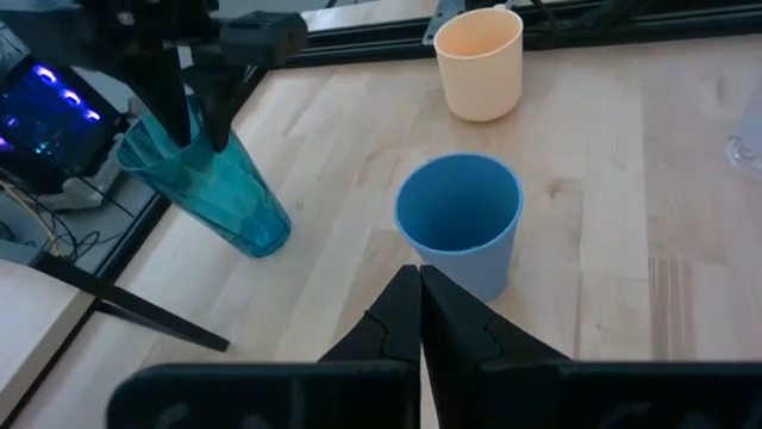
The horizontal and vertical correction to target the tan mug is 9 cm right and 9 cm up.
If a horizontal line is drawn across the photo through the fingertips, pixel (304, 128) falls above it.
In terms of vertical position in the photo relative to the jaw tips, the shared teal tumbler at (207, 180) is further up.
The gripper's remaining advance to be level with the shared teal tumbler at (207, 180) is 21 cm.
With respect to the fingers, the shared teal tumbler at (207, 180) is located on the left.
